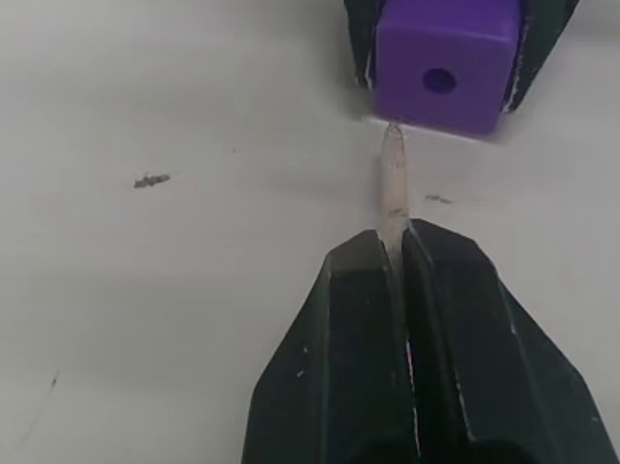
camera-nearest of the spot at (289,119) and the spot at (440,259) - the spot at (440,259)
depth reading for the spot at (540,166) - 141 mm
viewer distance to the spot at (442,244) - 82 mm
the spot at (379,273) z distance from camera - 79 mm
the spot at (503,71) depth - 125 mm
